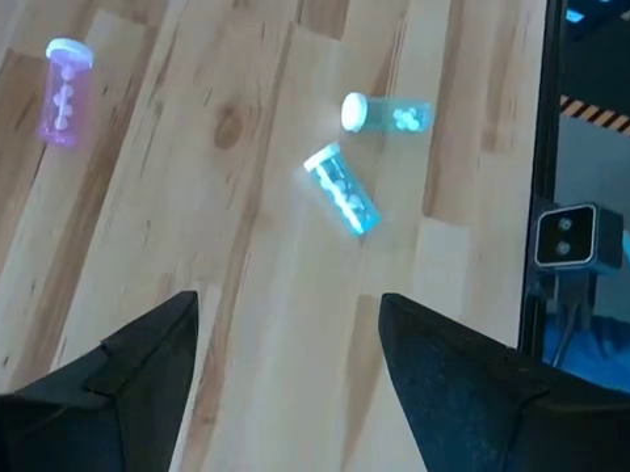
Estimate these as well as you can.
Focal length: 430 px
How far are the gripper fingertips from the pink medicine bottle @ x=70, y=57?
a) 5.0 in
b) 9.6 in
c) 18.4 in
b
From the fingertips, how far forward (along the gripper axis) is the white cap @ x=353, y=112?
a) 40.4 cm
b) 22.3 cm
b
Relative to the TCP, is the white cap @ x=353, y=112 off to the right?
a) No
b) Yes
b
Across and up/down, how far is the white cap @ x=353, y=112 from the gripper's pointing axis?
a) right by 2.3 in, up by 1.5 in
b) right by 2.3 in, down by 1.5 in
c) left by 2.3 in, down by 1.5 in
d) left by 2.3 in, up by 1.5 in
a
